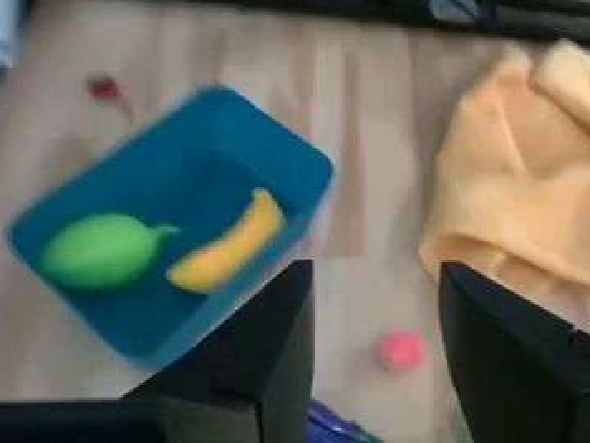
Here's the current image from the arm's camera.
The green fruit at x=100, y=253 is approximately 5cm in width.
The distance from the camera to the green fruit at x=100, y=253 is 34cm.
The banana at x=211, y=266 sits 37cm from the camera.
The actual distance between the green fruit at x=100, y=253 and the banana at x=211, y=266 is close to 7cm.
